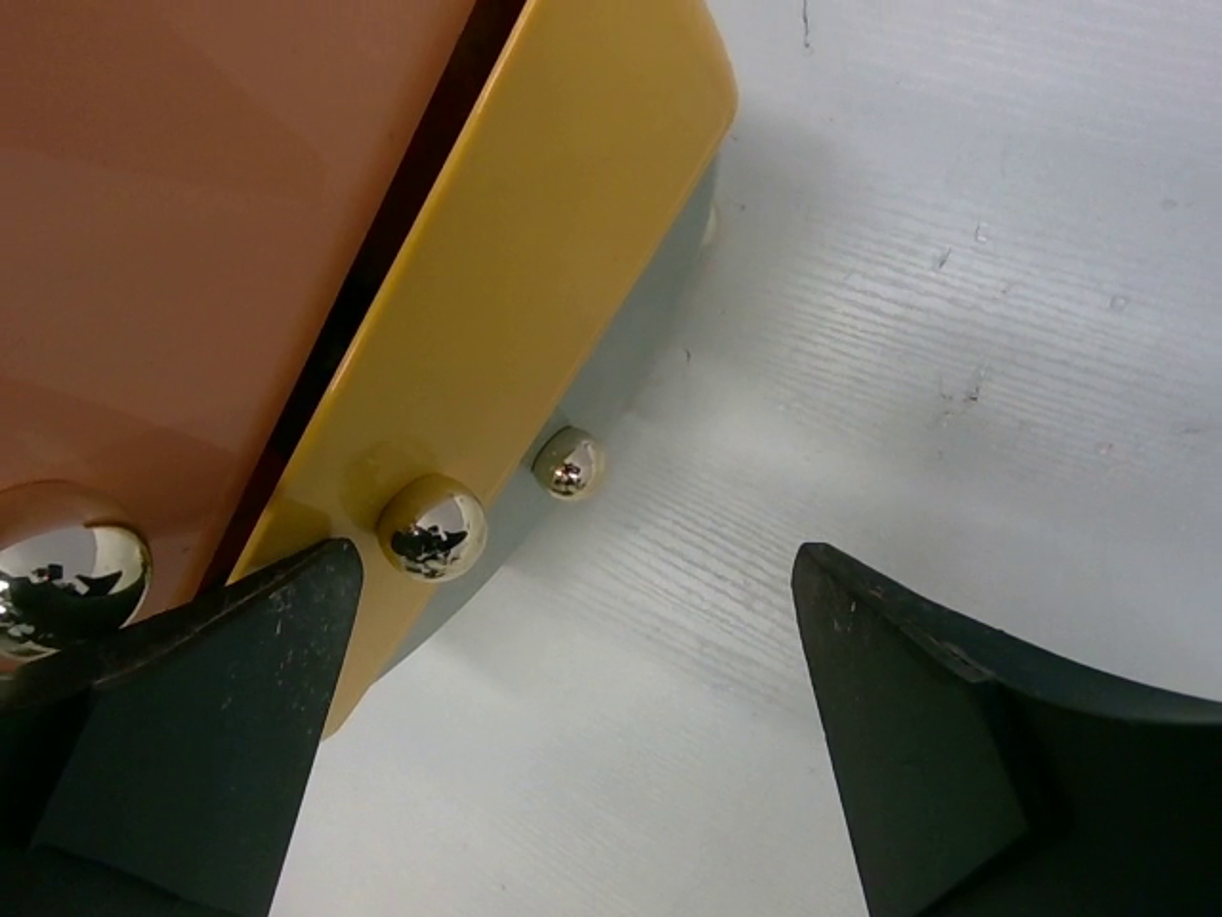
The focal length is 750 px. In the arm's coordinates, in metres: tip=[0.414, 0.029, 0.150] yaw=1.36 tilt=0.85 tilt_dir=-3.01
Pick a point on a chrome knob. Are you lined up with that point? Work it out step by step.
Chrome knob: at (434, 524)
Going straight down, the gripper lands at: (718, 485)
Error right in the image ≈ -0.025 m
Error up in the image ≈ 0.006 m (measured in the arm's xy plane; from this camera angle, the point appears below the landing spot)
Image right, in the arm's axes = (cos(yaw), sin(yaw)) = (cos(1.36), sin(1.36)) = (0.209, 0.978)
Image up, in the arm's axes = (-sin(yaw), cos(yaw)) = (-0.978, 0.209)
Move = error right * image right + error up * image up = -0.025 * (0.209, 0.978) + 0.006 * (-0.978, 0.209) = (-0.011, -0.023) m
Goal = tip + move = (0.414, 0.029) + (-0.011, -0.023) = (0.403, 0.006) m
Length of the move = sqrt((-0.011)^2 + (-0.023)^2) = 0.025 m
Lined up (within 0.02 m)? 0.025 >= 0.02, so no
